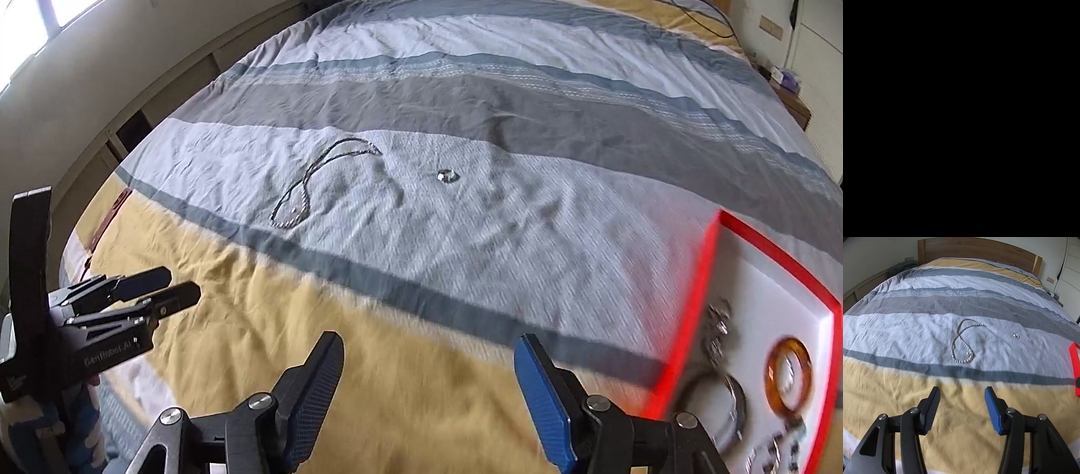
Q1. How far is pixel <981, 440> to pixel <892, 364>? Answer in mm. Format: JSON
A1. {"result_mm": 218}

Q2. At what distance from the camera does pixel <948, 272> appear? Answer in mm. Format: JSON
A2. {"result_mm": 753}

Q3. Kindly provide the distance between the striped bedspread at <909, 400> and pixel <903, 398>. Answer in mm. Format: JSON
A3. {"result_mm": 13}

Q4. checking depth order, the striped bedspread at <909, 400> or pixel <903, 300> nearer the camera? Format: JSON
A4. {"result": "striped bedspread at <909, 400>"}

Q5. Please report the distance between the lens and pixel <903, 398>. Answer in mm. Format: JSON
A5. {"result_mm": 166}

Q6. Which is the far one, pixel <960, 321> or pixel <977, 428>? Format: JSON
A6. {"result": "pixel <960, 321>"}

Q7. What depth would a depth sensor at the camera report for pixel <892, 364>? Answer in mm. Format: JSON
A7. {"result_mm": 203}

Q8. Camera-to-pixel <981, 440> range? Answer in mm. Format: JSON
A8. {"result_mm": 132}

